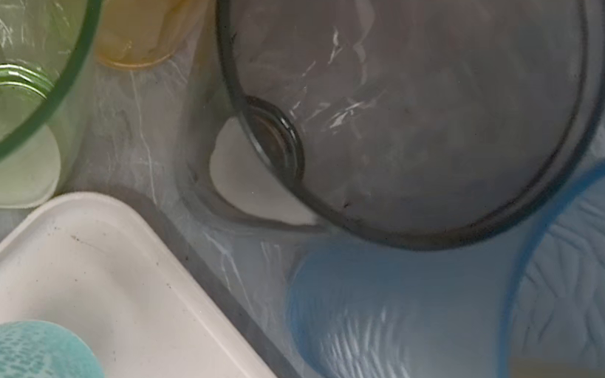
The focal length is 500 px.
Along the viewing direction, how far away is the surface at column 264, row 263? Approximately 24.0 cm.
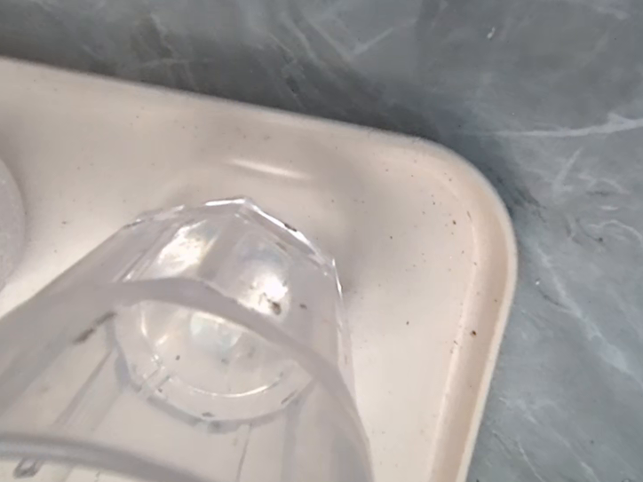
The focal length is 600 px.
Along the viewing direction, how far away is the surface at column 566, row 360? Approximately 18.0 cm.
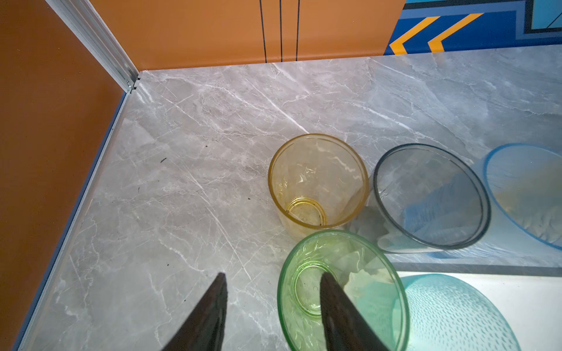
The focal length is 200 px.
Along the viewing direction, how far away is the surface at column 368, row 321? Approximately 15.6 cm.
